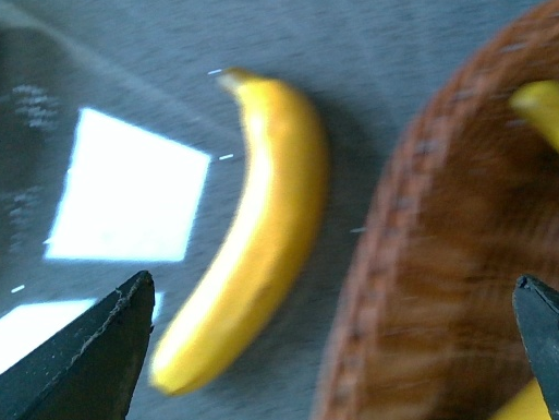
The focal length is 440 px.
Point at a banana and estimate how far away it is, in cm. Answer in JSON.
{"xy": [251, 275], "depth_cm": 21.1}
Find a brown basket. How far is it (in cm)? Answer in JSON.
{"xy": [474, 211], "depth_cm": 18.7}
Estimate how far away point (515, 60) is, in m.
0.166
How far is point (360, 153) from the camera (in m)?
0.244
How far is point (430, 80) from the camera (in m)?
0.233
